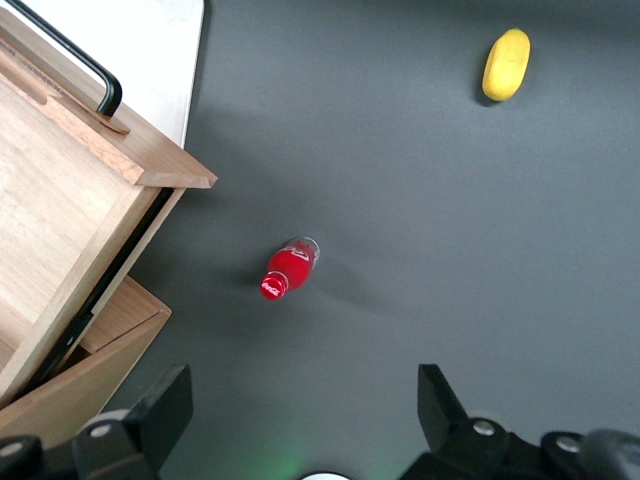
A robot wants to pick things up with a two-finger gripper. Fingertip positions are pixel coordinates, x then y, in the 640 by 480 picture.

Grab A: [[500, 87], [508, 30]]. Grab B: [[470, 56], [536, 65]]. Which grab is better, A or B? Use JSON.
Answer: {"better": "B", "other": "finger_hits_object"}

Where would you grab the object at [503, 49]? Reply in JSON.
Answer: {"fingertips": [[477, 58], [526, 78]]}

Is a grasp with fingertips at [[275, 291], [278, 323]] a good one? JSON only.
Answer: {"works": false, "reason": "finger_hits_object"}

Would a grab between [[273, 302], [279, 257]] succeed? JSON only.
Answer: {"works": true}

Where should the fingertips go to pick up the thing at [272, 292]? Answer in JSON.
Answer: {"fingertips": [[260, 267], [295, 293]]}

